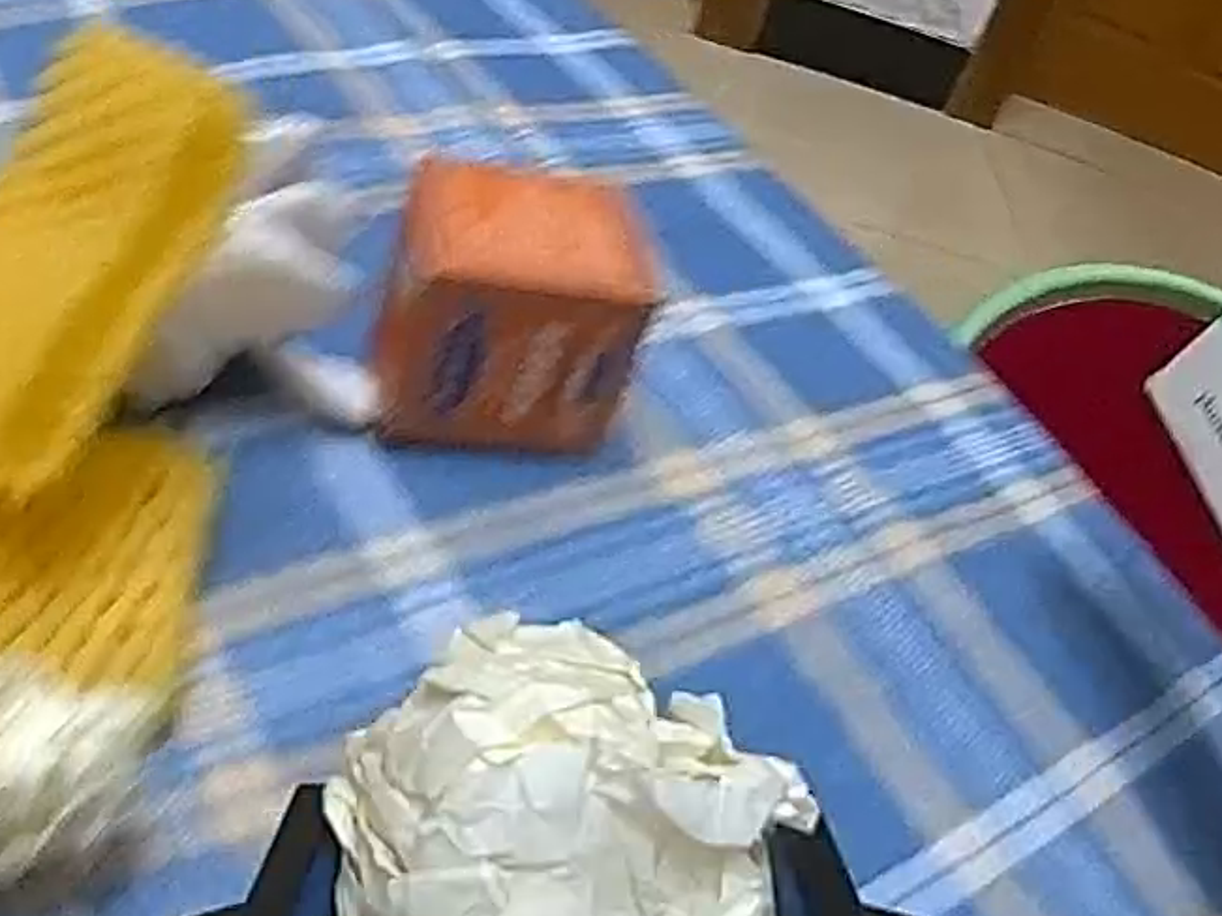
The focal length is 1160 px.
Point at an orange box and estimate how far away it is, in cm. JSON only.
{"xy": [524, 276], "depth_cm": 21.4}
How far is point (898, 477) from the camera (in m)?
0.270
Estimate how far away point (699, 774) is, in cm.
10.6
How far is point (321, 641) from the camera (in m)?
0.206
